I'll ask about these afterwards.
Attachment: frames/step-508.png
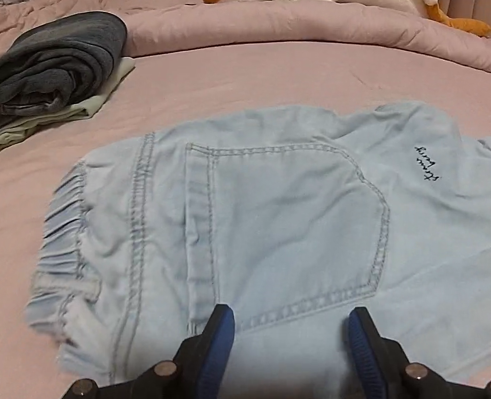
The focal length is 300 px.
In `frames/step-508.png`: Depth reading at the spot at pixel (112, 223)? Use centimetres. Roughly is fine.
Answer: 15 cm
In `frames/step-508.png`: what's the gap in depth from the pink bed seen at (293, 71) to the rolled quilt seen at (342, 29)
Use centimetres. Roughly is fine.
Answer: 11 cm
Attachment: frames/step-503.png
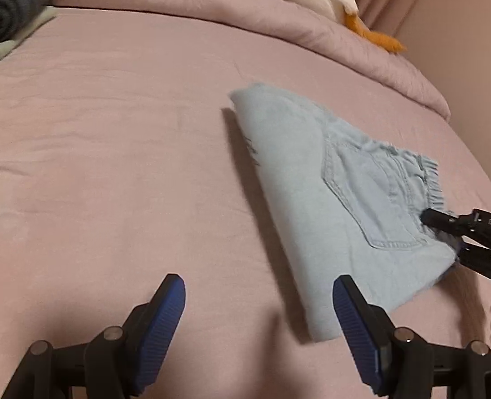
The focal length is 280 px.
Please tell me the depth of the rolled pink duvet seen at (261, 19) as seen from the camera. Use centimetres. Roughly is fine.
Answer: 47 cm
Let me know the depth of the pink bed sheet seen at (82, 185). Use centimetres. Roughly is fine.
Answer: 16 cm
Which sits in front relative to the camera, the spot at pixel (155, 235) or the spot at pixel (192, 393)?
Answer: The spot at pixel (192, 393)
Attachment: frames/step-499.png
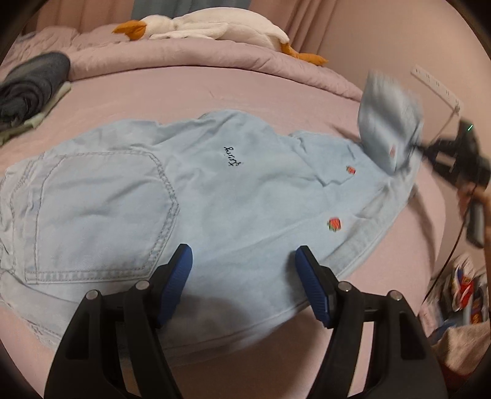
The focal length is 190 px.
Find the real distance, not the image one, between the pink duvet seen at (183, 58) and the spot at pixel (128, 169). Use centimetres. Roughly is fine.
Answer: 38 cm
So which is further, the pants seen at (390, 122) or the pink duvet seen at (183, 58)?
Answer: The pink duvet
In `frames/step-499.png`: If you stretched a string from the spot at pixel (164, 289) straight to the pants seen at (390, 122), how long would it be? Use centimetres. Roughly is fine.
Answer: 37 cm
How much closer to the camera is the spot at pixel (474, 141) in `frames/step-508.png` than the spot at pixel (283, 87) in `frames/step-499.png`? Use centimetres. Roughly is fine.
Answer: 20 cm
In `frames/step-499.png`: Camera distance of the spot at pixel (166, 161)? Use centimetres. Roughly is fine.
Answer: 15 cm
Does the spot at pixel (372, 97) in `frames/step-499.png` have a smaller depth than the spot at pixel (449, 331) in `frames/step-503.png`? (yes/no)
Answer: No
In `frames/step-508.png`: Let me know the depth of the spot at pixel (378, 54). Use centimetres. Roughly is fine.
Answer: 44 cm
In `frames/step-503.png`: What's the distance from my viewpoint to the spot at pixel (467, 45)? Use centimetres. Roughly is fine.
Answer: 86 cm
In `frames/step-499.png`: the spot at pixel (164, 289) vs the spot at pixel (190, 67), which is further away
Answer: The spot at pixel (190, 67)
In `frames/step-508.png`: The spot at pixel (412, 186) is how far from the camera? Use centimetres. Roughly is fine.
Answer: 17 cm
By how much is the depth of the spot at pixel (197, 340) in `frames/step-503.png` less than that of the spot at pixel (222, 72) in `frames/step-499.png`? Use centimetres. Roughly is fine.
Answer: 24 cm
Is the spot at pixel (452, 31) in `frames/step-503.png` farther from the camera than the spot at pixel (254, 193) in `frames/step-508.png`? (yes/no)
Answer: Yes
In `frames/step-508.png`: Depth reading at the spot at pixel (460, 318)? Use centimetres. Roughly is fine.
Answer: 11 cm
